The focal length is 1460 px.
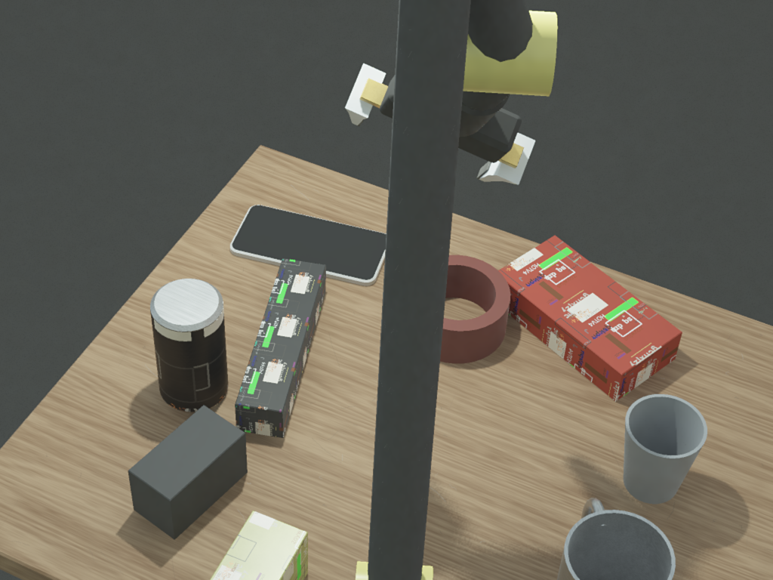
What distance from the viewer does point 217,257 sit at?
1.53 metres

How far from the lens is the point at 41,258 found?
9.081ft

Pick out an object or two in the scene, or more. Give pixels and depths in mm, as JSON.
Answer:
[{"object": "can", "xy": [189, 344], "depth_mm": 1316}, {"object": "mug", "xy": [615, 547], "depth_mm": 1234}]

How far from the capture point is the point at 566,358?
1.45 m

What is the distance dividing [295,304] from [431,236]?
52.5 cm

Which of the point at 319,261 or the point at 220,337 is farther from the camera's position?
the point at 319,261

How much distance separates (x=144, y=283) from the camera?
150.5 cm

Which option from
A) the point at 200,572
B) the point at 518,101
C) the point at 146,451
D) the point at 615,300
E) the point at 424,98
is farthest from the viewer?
the point at 518,101

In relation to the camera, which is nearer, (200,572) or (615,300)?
(200,572)

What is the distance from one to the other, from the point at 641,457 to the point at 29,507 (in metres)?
0.55

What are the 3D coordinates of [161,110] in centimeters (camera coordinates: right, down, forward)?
(-47.5, -37.9, 308.5)

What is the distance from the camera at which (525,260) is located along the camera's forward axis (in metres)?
1.49

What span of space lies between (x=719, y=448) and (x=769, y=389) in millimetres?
98

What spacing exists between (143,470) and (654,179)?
1923mm

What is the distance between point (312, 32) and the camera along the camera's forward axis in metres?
3.30

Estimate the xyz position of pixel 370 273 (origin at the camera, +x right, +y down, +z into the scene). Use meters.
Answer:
(-0.017, -0.017, 1.516)

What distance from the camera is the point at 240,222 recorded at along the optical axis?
157.4 cm

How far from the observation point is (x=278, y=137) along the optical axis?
3040 millimetres
